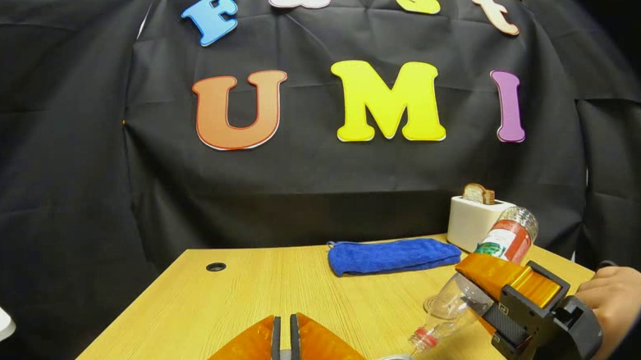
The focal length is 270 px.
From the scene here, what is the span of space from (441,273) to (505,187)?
0.48m

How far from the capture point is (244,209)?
0.73 metres

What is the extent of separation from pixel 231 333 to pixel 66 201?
62.2 cm

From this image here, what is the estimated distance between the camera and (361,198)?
74.1 centimetres

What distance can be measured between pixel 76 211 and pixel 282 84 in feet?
2.47

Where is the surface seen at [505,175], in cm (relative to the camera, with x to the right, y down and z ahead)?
(64.5, -4.2, 75.1)

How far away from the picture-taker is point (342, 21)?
29.39 inches

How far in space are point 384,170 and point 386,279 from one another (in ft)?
1.16

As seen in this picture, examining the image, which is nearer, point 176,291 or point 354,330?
point 354,330

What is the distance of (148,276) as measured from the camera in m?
0.70

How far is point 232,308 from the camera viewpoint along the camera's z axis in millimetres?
394

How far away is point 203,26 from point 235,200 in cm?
75.9

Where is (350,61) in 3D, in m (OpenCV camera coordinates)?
(0.102, -0.420, 0.744)

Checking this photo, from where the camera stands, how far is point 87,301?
45.5cm

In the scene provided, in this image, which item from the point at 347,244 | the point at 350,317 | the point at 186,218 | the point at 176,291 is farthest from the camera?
the point at 186,218

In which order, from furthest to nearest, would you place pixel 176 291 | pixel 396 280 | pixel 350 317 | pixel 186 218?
pixel 186 218
pixel 396 280
pixel 176 291
pixel 350 317

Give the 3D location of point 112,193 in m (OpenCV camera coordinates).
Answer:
(-0.642, 0.026, 0.627)

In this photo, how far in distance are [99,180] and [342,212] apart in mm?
751

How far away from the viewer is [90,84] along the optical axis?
0.55 metres

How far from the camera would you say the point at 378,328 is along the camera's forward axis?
0.34 metres

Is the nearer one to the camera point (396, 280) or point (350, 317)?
point (350, 317)

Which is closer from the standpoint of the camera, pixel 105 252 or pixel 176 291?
pixel 176 291

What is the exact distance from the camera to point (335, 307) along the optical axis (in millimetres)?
414
